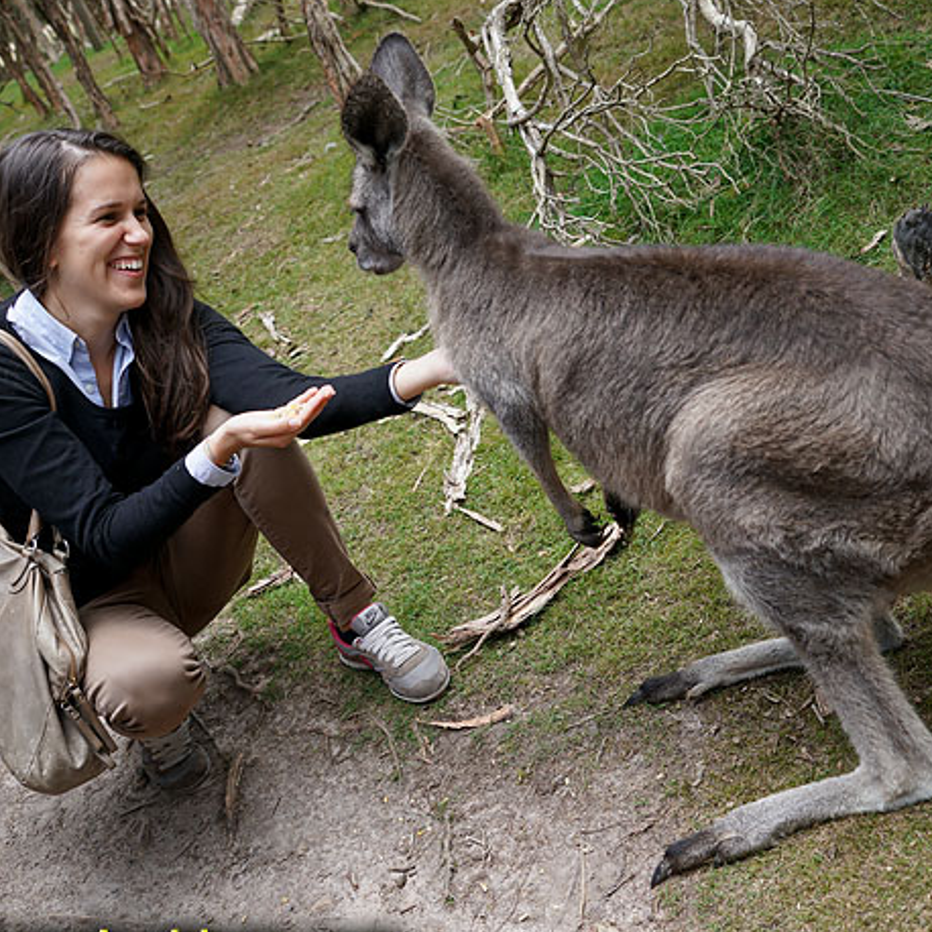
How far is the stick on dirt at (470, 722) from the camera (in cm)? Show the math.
Edge pixels: (428, 726), (514, 708)
Physical size ≈ 23.4 cm
Size in the image = √((514 − 428)² + (726 − 708)²) = 88 px
Focal length ≈ 1100 px
Depth = focal length × physical size / size in the image = 1100 × 23.4 / 88 = 292.5 cm
